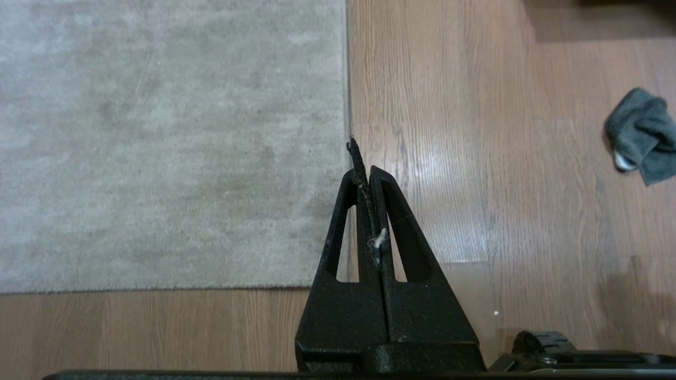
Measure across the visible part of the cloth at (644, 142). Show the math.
Real size ~ 19.8 cm
Endpoints: (629, 92), (657, 182)
Size in the image = sqrt((657 - 629)**2 + (182 - 92)**2) = 94 px
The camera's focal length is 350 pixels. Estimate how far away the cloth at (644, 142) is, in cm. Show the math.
Depth = focal length * real size / size in the image = 350 * 19.8 / 94 = 73.7 cm
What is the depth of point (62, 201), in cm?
71.6
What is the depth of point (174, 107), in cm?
75.0
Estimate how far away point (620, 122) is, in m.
0.70
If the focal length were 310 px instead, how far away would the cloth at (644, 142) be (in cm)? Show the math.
Depth = focal length * real size / size in the image = 310 * 19.8 / 94 = 65.3 cm
